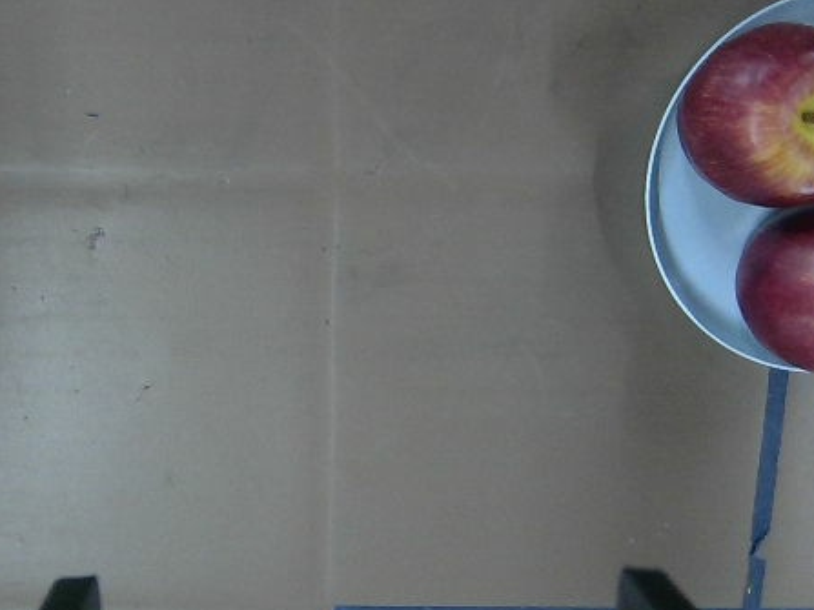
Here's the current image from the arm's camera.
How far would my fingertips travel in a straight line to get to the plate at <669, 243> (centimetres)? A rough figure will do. 31
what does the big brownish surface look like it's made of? it looks like cardboard, with visible crease lines.
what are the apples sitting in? a pale round dish
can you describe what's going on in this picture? it's a top-down view of a mostly empty brownish surface with creases and a few small dark marks. at the right edge there's a pale round dish holding two red apples, partly cut off by the frame. some blue tape runs down from the dish, and two dark gripper tips poke in at the bottom.
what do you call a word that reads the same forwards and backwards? a palindrome
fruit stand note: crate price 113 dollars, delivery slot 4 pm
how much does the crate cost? 113 dollars
